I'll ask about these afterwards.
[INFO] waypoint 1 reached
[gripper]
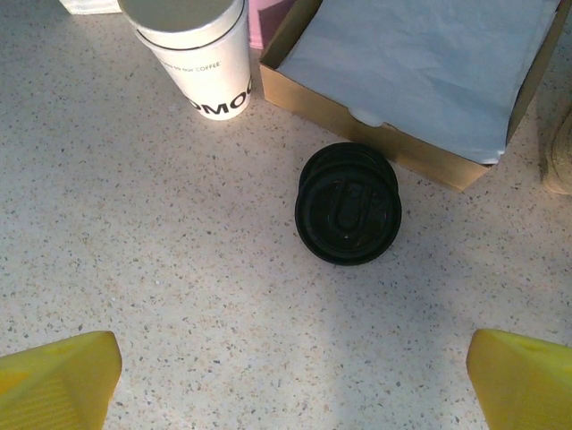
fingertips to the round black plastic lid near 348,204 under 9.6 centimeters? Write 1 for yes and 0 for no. 0
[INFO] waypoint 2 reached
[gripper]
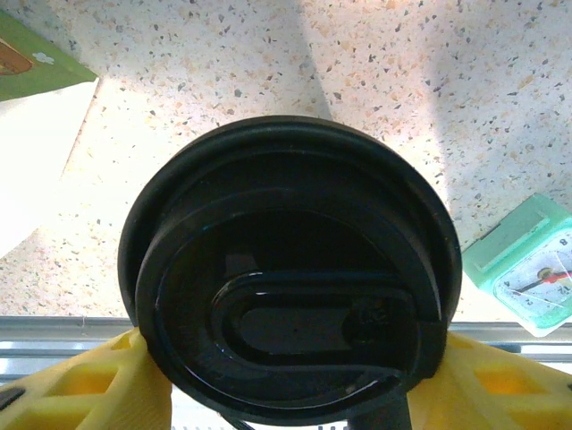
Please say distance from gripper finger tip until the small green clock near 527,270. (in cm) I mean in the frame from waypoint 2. ~16.2 centimeters.
